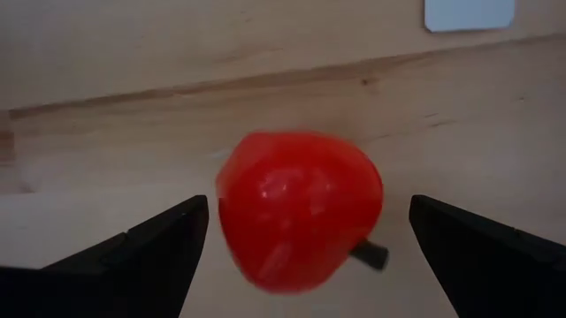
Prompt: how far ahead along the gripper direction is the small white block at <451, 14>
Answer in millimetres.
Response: Roughly 35mm ahead of the tips.

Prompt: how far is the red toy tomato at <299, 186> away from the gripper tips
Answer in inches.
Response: 1.3in, roughly.

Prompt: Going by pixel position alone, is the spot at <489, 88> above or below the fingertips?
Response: In the picture, the spot at <489, 88> is above the fingertips.

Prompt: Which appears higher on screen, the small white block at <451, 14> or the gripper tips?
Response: The small white block at <451, 14> is higher in the frame.

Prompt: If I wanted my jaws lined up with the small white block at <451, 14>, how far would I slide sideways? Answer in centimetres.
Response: Something like 5.9cm to the right.

